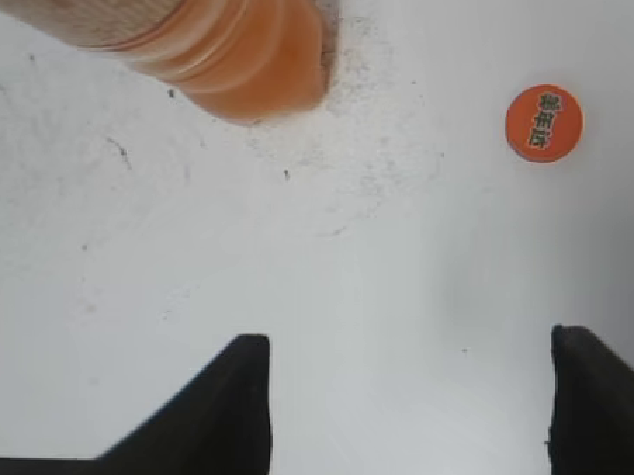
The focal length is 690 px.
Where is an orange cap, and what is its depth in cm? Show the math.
Pixel: (544, 120)
Opposite edges: (544, 85), (544, 162)
Size in pixels = 162 - 85 = 77 px
Actual size ≈ 2.9 cm
Distance from the camera = focal length * actual size / size in pixels = 690 * 2.9 / 77 = 26.0 cm
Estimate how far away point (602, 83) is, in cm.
26.7
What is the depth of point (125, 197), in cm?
29.8
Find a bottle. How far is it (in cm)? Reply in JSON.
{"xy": [187, 6], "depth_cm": 18.5}
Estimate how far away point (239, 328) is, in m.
0.288
